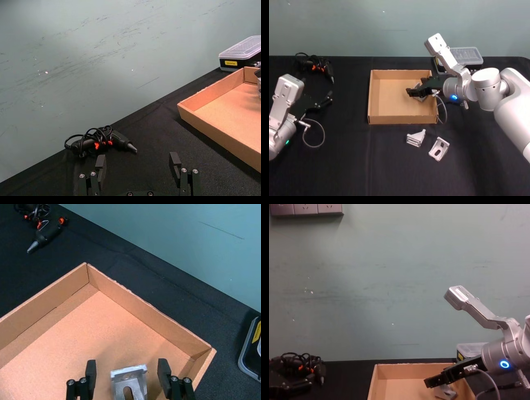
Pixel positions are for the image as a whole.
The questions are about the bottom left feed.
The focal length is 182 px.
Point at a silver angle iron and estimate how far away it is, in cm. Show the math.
Position in the image: (128, 387)
Opposite edges: (111, 385), (146, 383)
Span in the image = √((146 − 111)² + (385 − 383)²) = 35 px
Actual span ≈ 3.5 cm
Depth = focal length × actual span / span in the image = 182 × 3.5 / 35 = 18.2 cm
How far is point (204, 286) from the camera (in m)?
0.293
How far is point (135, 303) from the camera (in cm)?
23.8
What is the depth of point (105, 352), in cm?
22.4
